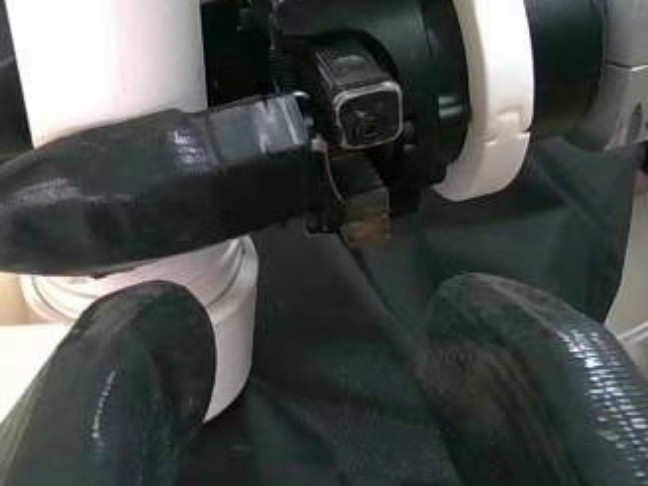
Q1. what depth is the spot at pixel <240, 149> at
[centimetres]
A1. ~13.3cm.

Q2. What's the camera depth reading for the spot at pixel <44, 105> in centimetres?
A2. ~14.7cm.

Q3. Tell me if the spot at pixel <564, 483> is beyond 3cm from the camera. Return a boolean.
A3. True

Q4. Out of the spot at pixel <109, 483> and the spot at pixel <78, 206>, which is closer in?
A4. The spot at pixel <109, 483>.

